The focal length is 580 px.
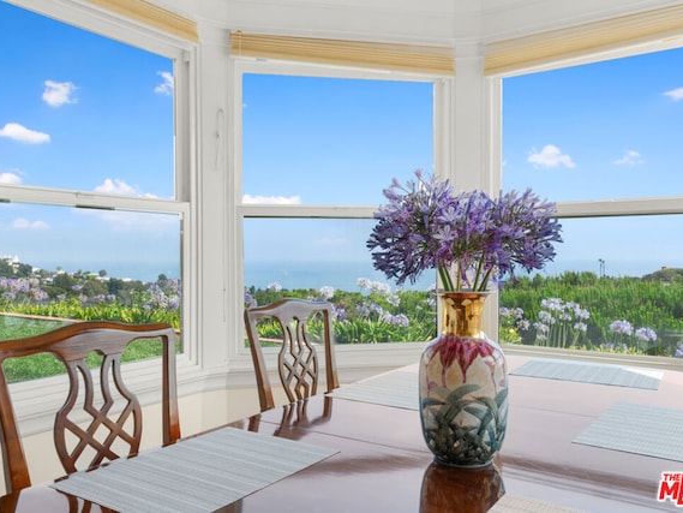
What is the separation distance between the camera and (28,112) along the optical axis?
7.24 feet

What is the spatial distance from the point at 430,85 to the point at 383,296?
3.79 feet

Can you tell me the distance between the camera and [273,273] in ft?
9.67

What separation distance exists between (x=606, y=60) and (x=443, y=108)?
0.81 m

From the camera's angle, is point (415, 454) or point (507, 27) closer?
point (415, 454)

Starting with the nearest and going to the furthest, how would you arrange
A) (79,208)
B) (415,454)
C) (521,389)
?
1. (415,454)
2. (521,389)
3. (79,208)

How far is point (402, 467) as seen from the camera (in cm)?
111

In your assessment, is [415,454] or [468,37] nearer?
[415,454]

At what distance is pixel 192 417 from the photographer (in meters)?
2.66

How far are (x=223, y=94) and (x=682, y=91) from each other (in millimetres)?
2157

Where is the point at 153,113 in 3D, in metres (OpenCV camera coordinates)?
(-0.86, -0.65, 2.65)

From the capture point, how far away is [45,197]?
2195mm

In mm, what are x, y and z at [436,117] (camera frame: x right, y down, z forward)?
(508, -747, 3144)

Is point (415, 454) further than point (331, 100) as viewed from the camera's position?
No

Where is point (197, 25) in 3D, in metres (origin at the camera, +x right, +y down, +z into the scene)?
(-0.67, -1.07, 2.71)

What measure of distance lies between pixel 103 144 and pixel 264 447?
68.5 inches

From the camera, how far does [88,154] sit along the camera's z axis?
7.87 ft

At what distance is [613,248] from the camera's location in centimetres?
285

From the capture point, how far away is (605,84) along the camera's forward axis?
9.52 feet

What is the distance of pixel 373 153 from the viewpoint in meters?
3.12

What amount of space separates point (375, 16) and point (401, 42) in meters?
0.19

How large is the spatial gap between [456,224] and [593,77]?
2.31 meters

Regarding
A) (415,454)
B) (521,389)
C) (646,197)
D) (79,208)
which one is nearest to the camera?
(415,454)
